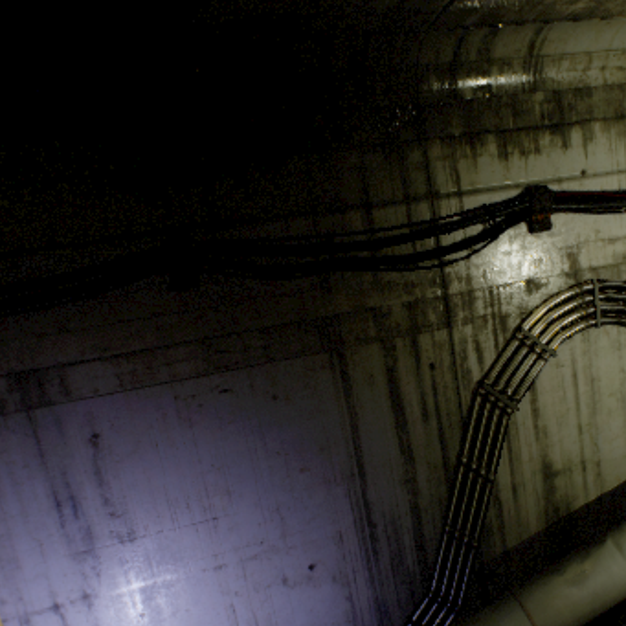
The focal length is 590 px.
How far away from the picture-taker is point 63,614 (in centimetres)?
489

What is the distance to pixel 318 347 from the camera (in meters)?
4.92

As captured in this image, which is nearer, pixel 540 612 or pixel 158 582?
pixel 540 612

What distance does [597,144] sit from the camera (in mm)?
5011

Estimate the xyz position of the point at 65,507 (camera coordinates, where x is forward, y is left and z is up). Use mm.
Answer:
(4829, 1860, -1521)

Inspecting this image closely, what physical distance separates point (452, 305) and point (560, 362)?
121 cm

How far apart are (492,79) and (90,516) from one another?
477 cm

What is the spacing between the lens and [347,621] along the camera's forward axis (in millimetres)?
5156

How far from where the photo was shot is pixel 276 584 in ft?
16.6

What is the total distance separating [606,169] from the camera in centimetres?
504

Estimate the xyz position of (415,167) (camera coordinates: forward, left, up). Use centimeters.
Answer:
(487, -87, 118)

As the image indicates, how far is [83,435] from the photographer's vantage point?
189 inches

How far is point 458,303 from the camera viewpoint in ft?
16.4

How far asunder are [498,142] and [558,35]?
36.4 inches

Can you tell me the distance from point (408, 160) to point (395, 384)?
6.15 ft

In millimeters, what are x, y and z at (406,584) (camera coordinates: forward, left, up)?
(5185, -872, -2517)

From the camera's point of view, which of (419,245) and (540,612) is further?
(419,245)

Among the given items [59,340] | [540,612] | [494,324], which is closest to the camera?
[540,612]

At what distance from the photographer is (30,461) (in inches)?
188

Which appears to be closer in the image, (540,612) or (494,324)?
(540,612)

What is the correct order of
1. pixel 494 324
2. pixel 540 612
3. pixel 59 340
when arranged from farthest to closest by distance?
pixel 494 324 → pixel 59 340 → pixel 540 612

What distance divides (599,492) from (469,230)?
2.92 m

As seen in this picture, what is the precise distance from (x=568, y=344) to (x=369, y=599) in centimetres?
297
